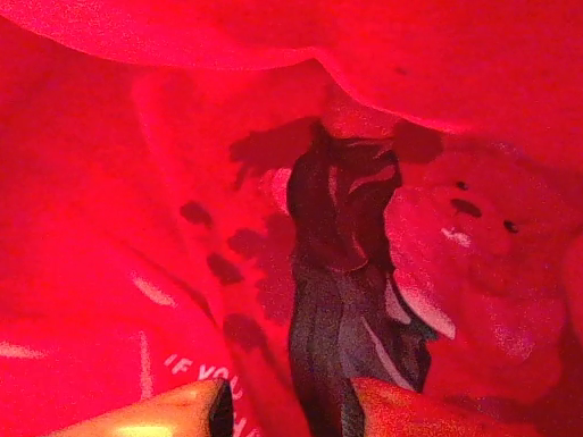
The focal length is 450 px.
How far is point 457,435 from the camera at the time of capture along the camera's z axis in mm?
69

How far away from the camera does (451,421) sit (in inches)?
2.77

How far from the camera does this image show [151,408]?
7.5 cm

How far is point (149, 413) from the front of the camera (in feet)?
0.239

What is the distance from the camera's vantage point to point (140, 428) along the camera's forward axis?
0.228 ft
